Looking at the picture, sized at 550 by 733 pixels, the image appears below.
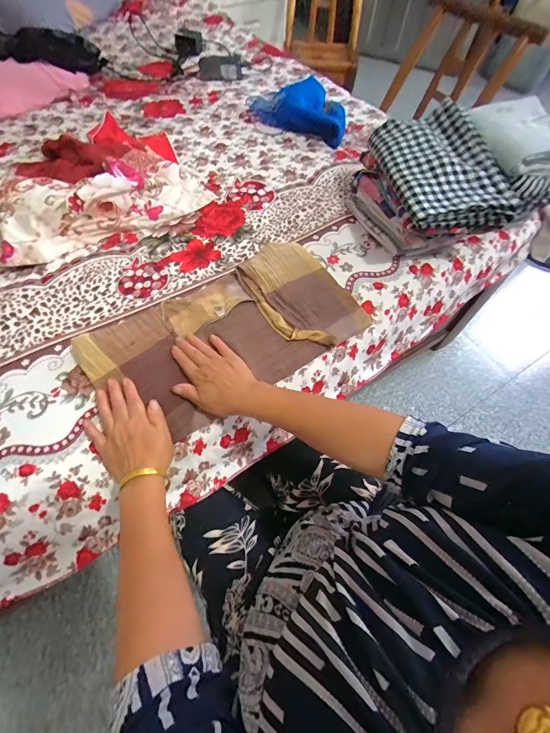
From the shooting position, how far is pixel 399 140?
1.871 feet

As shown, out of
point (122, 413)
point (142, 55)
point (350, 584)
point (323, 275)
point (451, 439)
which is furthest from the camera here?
point (142, 55)

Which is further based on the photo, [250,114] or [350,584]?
[250,114]

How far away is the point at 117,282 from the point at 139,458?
321 mm

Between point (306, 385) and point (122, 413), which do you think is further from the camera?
point (306, 385)

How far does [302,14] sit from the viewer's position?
163.7 centimetres

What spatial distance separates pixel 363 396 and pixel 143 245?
0.723 m

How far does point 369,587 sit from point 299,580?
175 mm

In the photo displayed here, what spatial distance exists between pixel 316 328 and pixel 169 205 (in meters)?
0.419

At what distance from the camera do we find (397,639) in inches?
7.99

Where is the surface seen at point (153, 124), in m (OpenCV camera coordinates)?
(-0.310, -0.620, 0.828)

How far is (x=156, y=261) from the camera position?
23.27 inches

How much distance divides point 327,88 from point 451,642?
1215 millimetres

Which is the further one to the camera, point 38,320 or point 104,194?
point 104,194

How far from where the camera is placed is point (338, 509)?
450mm

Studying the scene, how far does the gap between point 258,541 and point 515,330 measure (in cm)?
167.6

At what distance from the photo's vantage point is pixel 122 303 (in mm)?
539

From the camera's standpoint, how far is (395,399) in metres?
1.006

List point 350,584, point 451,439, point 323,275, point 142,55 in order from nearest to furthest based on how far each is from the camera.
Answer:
point 350,584 < point 451,439 < point 323,275 < point 142,55

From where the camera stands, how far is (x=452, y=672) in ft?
0.570

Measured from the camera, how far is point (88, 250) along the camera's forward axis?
59.6cm

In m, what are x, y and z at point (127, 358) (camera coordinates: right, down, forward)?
(-0.217, -0.012, 0.476)

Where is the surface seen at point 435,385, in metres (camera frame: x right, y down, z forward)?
(0.507, 0.061, 1.018)
